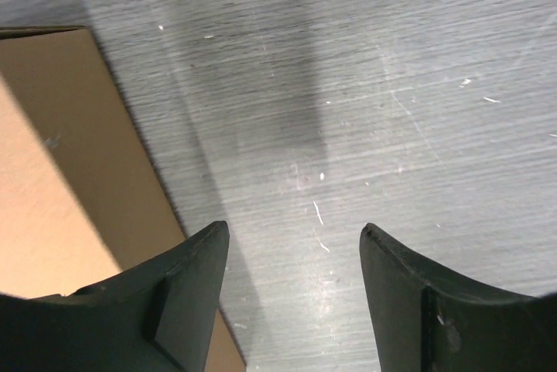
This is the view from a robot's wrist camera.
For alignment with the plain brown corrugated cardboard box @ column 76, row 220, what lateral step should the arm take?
8.4 centimetres to the left
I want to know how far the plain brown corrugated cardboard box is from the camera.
around 12.9 centimetres
